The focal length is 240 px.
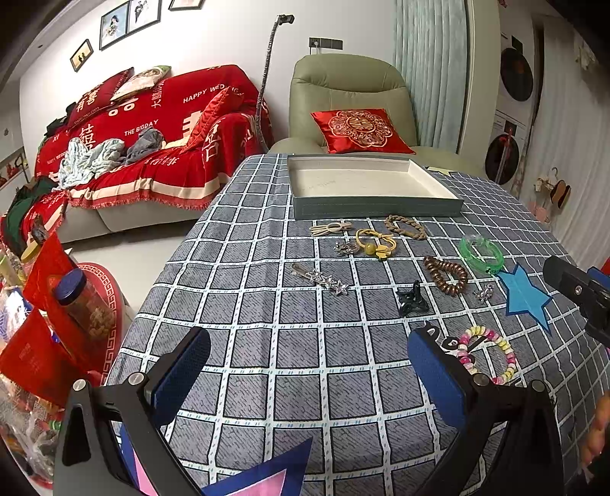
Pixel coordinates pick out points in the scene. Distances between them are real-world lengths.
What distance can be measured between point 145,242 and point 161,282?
4.110 ft

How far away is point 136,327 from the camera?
178 mm

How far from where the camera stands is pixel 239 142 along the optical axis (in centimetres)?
86.5

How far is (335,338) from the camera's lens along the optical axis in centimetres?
18.9

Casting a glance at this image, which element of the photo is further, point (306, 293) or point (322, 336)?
point (306, 293)

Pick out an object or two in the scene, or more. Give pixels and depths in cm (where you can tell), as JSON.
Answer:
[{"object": "checked tablecloth", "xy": [266, 305], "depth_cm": 21.4}, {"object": "pastel bead bracelet", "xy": [486, 359]}, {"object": "red sofa", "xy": [154, 122], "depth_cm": 115.9}, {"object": "star hair clip", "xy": [322, 278], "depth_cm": 23.9}, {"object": "empty grey tray", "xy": [376, 207], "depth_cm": 32.1}, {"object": "brown coil bracelet", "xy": [446, 275]}]

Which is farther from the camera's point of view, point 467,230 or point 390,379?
point 467,230

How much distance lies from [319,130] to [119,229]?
4.203 feet

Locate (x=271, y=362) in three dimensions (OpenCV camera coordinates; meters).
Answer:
(-0.029, 0.080, 0.173)

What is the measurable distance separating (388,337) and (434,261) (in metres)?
0.120

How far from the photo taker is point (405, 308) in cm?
20.1

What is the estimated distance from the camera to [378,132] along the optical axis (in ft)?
3.139

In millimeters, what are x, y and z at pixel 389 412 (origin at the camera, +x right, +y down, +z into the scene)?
(60, 110, 138)

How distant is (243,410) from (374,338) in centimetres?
12.1

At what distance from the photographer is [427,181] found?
1.407 ft

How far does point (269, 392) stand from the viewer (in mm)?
153

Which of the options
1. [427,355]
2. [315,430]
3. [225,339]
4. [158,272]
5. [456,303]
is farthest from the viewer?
[158,272]

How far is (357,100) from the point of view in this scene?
3.640ft
